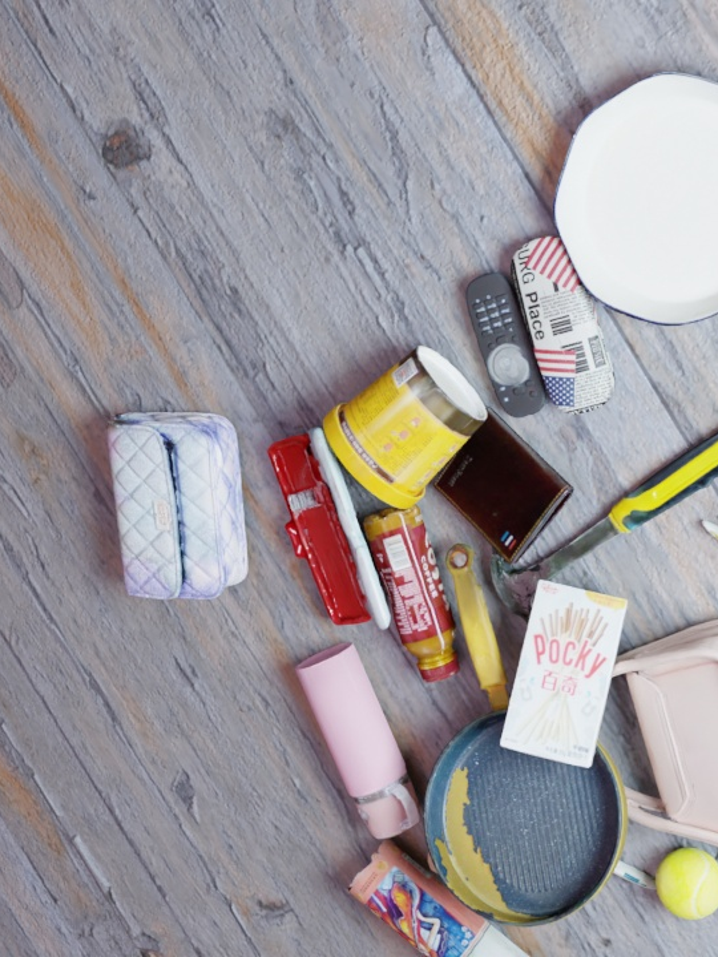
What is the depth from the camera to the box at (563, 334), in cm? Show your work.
Edges: (538, 238), (585, 410)
True size parallel to the image plane ≈ 16.2 cm
Size in pixels = √((585 - 538)² + (410 - 238)²) = 178 px
Focal length ≈ 1220 px
Depth = focal length × true size / size in pixels = 1220 × 16.2 / 178 = 111.0 cm
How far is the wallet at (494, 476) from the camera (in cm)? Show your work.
Edges: (460, 449), (544, 529)
True size parallel to the image plane ≈ 10.9 cm
Size in pixels = √((544 - 460)² + (529 - 449)²) = 116 px
Depth = focal length × true size / size in pixels = 1220 × 10.9 / 116 = 114.6 cm
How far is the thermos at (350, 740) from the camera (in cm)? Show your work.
Edges: (322, 650), (401, 834)
True size parallel to the image plane ≈ 20.6 cm
Size in pixels = √((401 - 322)² + (834 - 650)²) = 200 px
Depth = focal length × true size / size in pixels = 1220 × 20.6 / 200 = 125.7 cm
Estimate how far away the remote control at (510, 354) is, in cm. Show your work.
Edges: (481, 274), (528, 416)
True size parallel to the image plane ≈ 13.9 cm
Size in pixels = √((528 - 481)² + (416 - 274)²) = 150 px
Depth = focal length × true size / size in pixels = 1220 × 13.9 / 150 = 113.1 cm
